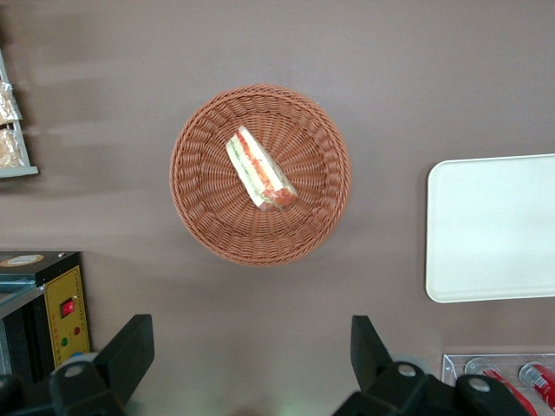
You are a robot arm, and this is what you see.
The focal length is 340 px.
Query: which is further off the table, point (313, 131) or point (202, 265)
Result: Point (313, 131).
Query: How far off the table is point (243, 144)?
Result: 6.5cm.
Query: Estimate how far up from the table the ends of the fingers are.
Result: 44.5cm.
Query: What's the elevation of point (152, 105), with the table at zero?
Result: 0.0cm.
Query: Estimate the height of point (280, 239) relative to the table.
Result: 2.1cm.
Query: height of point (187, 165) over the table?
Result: 3.3cm.
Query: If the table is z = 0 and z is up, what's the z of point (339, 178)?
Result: 5.0cm.
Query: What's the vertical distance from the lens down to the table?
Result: 59.6cm.
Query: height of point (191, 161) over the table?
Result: 2.6cm.
